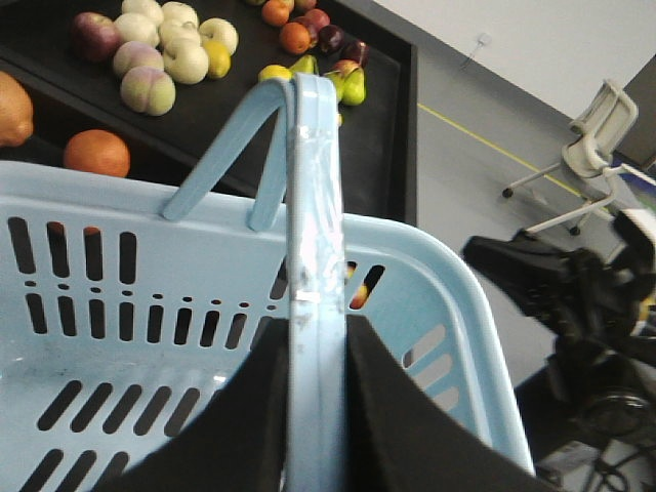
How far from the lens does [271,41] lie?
4.184 ft

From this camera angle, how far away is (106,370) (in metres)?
0.320

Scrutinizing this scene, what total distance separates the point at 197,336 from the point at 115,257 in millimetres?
84

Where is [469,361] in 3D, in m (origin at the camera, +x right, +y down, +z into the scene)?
(0.070, 0.063, 0.237)

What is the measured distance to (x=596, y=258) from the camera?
0.420 m

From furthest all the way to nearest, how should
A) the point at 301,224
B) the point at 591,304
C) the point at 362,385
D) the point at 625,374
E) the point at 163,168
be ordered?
1. the point at 163,168
2. the point at 625,374
3. the point at 591,304
4. the point at 301,224
5. the point at 362,385

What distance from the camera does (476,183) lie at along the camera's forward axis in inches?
125.09

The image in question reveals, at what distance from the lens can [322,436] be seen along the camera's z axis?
88mm

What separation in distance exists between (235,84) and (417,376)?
0.848 m

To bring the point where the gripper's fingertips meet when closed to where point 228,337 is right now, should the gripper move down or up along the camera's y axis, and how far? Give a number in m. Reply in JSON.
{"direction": "down", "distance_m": 0.044}

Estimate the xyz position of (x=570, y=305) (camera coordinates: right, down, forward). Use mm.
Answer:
(198, 63, 402)

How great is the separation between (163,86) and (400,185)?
0.442 m

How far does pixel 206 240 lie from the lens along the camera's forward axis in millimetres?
254

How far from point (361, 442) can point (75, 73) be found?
864 millimetres

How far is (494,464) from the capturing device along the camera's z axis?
64mm

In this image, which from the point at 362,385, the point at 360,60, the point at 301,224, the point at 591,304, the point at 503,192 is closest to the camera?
the point at 362,385

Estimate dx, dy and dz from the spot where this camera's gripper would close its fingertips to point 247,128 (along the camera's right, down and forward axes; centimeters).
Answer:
(-2.8, -6.8, 7.8)

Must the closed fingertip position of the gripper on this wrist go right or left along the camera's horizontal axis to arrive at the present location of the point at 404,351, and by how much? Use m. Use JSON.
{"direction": "right", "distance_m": 0.051}

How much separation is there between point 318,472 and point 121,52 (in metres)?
0.856

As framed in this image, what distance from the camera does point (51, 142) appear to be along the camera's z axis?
26.40 inches

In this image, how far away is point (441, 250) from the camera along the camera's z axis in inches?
10.24

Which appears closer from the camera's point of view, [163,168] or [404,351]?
[404,351]

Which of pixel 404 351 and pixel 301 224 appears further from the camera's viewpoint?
pixel 404 351

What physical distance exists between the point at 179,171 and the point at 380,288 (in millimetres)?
453

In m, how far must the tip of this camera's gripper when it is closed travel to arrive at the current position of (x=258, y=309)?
0.183

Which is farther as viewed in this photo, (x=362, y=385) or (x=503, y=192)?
(x=503, y=192)

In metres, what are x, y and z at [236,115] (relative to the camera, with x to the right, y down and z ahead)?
(-0.032, -0.043, 0.199)
